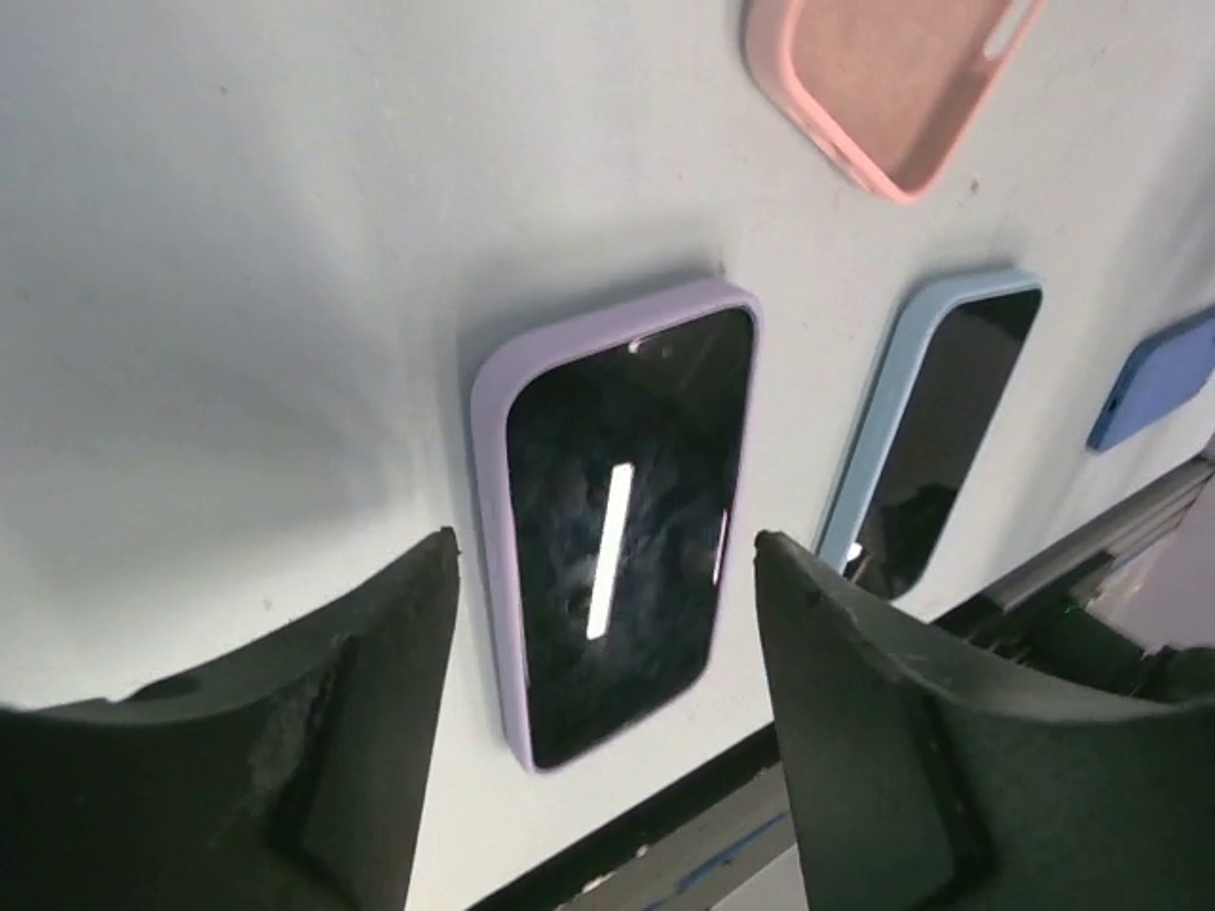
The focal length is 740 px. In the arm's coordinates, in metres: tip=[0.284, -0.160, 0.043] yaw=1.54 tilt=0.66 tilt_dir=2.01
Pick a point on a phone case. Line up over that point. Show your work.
Phone case: pixel (883, 80)
Where the gripper would land: (548, 495)
Error right in the picture: about 0.100 m
Error up in the picture: about 0.075 m
Picture right, in the arm's axes = (cos(yaw), sin(yaw)) = (cos(1.54), sin(1.54)) = (0.031, 1.000)
Picture up, in the arm's axes = (-sin(yaw), cos(yaw)) = (-1.000, 0.031)
Move = error right * picture right + error up * picture up = 0.100 * (0.031, 1.000) + 0.075 * (-1.000, 0.031) = (-0.072, 0.102) m
Goal = tip + move = (0.284, -0.160) + (-0.072, 0.102) = (0.212, -0.058) m
Length of the move = sqrt((-0.072)^2 + 0.102^2) = 0.125 m
Lined up to begin with (within 0.02 m)? 0.125 >= 0.02, so no
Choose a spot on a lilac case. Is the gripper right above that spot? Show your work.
Lilac case: pixel (528, 355)
Where the gripper would land: (548, 495)
Error right in the picture: about -0.001 m
Error up in the picture: about 0.034 m
Picture right, in the arm's axes = (cos(yaw), sin(yaw)) = (cos(1.54), sin(1.54)) = (0.031, 1.000)
Picture up, in the arm's axes = (-sin(yaw), cos(yaw)) = (-1.000, 0.031)
Move = error right * picture right + error up * picture up = -0.001 * (0.031, 1.000) + 0.034 * (-1.000, 0.031) = (-0.034, 0.000) m
Goal = tip + move = (0.284, -0.160) + (-0.034, 0.000) = (0.250, -0.160) m
Length of the move = sqrt((-0.034)^2 + 0.000^2) = 0.034 m
Lined up (within 0.02 m)? 0.034 >= 0.02, so no
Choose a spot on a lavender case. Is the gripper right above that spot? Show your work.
Lavender case: pixel (610, 412)
Where the gripper would land: (548, 495)
Error right in the picture: about 0.016 m
Error up in the picture: about 0.017 m
Picture right, in the arm's axes = (cos(yaw), sin(yaw)) = (cos(1.54), sin(1.54)) = (0.031, 1.000)
Picture up, in the arm's axes = (-sin(yaw), cos(yaw)) = (-1.000, 0.031)
Move = error right * picture right + error up * picture up = 0.016 * (0.031, 1.000) + 0.017 * (-1.000, 0.031) = (-0.017, 0.017) m
Goal = tip + move = (0.284, -0.160) + (-0.017, 0.017) = (0.267, -0.143) m
Length of the move = sqrt((-0.017)^2 + 0.017^2) = 0.024 m
Lined up (within 0.02 m)? 0.024 >= 0.02, so no
